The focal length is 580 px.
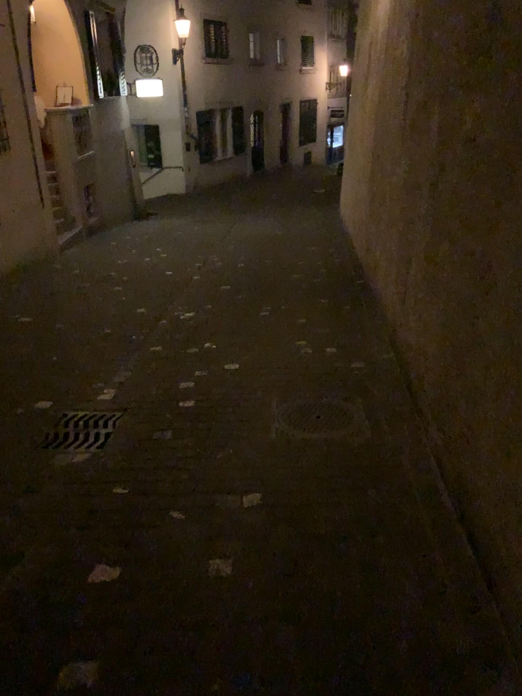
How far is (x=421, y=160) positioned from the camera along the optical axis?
10.6ft

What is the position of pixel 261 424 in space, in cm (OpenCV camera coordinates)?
(1, 46, 319)

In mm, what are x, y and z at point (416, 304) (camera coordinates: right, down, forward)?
(884, -203, 3275)

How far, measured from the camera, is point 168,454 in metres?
2.90

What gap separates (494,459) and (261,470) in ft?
3.72

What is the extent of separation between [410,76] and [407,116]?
0.25 metres

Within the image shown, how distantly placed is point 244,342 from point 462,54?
259cm

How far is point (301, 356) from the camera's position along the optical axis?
4.18 m

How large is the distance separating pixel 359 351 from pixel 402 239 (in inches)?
33.6

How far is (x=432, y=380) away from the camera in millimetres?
2740

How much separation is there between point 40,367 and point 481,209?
3205mm

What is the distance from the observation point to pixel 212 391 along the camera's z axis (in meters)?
3.65

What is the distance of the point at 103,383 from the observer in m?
3.86

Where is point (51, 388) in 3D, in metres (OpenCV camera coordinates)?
(-1.36, 0.32, 3.78)

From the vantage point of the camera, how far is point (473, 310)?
6.92ft

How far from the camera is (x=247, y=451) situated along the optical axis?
114 inches

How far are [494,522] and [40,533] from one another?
169cm

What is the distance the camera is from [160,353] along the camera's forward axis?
4367mm
